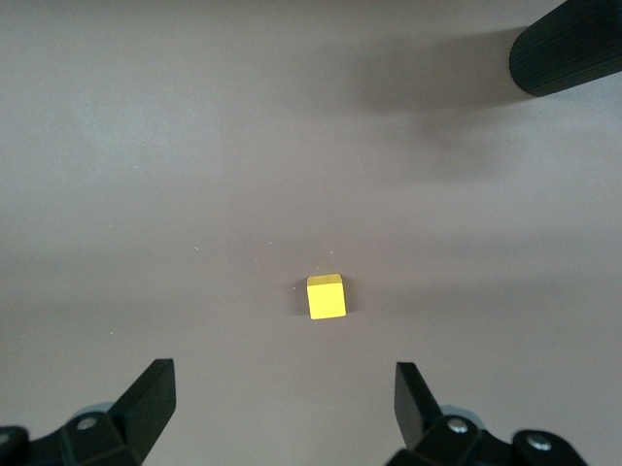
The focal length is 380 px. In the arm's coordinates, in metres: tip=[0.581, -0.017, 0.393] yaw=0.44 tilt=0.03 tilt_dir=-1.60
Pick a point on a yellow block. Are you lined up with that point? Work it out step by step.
Yellow block: pixel (325, 288)
Spot straight below the gripper: (306, 237)
Error right in the image: about 0.025 m
Error up in the image: about -0.064 m
Image right, in the arm's axes = (cos(yaw), sin(yaw)) = (cos(0.44), sin(0.44)) = (0.905, 0.426)
Image up, in the arm's axes = (-sin(yaw), cos(yaw)) = (-0.426, 0.905)
Move = error right * image right + error up * image up = 0.025 * (0.905, 0.426) + (-0.064) * (-0.426, 0.905) = (0.050, -0.047) m
New position = tip + move = (0.581, -0.017) + (0.050, -0.047) = (0.631, -0.064) m
Distance to move = sqrt(0.050^2 + (-0.047)^2) = 0.069 m
Lined up (within 0.02 m)? 0.069 >= 0.02, so no
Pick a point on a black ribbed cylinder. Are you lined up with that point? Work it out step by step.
Black ribbed cylinder: pixel (569, 49)
Spot straight below the gripper: (306, 237)
Error right in the image: about 0.280 m
Error up in the image: about 0.217 m
Image right, in the arm's axes = (cos(yaw), sin(yaw)) = (cos(0.44), sin(0.44)) = (0.905, 0.426)
Image up, in the arm's axes = (-sin(yaw), cos(yaw)) = (-0.426, 0.905)
Move = error right * image right + error up * image up = 0.280 * (0.905, 0.426) + 0.217 * (-0.426, 0.905) = (0.161, 0.316) m
New position = tip + move = (0.581, -0.017) + (0.161, 0.316) = (0.742, 0.299) m
Distance to move = sqrt(0.161^2 + 0.316^2) = 0.355 m
Lined up (within 0.02 m)? 0.355 >= 0.02, so no
